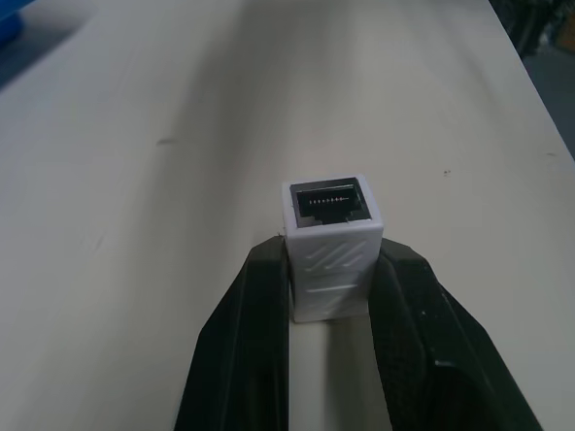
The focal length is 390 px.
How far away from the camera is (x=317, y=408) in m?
0.086

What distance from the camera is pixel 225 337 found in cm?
6.5

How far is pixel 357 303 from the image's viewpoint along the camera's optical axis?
0.312ft

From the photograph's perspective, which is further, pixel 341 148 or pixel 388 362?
pixel 341 148

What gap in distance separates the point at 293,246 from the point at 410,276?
0.95 inches

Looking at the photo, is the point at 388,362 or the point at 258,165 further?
the point at 258,165

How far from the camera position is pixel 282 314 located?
0.224 ft

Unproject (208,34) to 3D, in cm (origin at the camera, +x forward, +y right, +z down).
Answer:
(20.7, -4.3, -9.9)

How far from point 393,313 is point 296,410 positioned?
0.034 metres

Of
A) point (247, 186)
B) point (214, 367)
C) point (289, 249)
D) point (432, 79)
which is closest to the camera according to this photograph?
point (214, 367)

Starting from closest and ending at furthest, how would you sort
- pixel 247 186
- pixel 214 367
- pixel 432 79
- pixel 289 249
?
pixel 214 367 < pixel 289 249 < pixel 247 186 < pixel 432 79

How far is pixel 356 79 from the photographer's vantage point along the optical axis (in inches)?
7.17

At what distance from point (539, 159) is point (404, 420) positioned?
129mm

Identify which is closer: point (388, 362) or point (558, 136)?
point (388, 362)

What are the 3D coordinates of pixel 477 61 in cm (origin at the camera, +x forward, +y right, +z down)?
(20.0, 10.1, -8.2)

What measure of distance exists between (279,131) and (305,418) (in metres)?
0.106

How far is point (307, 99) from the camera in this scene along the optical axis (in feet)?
0.558

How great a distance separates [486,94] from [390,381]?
0.522 feet

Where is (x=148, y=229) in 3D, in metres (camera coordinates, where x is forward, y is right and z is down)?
(0.119, -0.043, 0.004)

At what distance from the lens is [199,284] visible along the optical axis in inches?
4.21

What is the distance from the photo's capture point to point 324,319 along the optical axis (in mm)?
100

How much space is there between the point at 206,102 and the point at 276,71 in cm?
4.1

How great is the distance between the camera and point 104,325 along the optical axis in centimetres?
9.9
